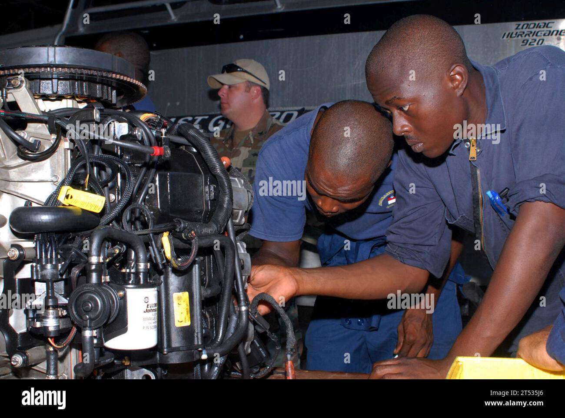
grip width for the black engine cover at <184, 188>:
0.1 metres
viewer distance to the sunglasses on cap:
2.9 metres
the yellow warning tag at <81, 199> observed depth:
1.2 metres
